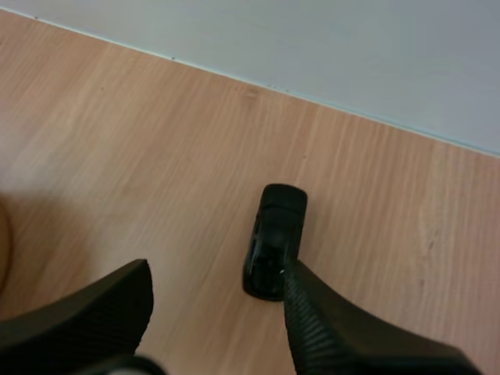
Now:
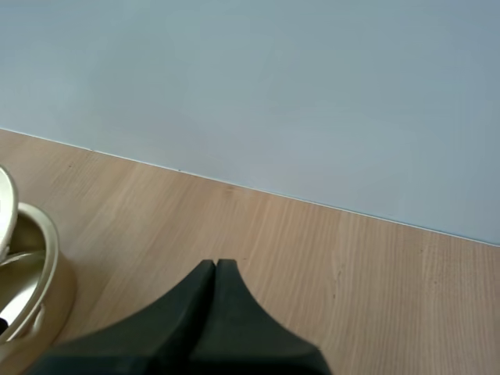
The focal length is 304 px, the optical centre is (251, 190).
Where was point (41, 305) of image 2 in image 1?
out of view
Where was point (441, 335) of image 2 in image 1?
out of view
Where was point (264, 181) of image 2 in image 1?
[313, 82]
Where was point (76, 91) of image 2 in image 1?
out of view
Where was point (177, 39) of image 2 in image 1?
out of view
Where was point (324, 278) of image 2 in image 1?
[406, 251]
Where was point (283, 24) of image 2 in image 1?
out of view
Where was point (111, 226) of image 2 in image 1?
[67, 146]
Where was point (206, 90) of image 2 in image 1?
out of view
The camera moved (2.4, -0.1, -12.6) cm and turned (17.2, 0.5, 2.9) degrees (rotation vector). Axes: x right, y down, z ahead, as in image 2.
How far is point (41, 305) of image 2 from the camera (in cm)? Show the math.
Same point in image 1: out of view, so can't triangulate
Depth ≈ 22.7 cm
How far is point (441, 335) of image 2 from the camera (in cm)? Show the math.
Same point in image 1: out of view, so can't triangulate
Depth ≈ 24.8 cm
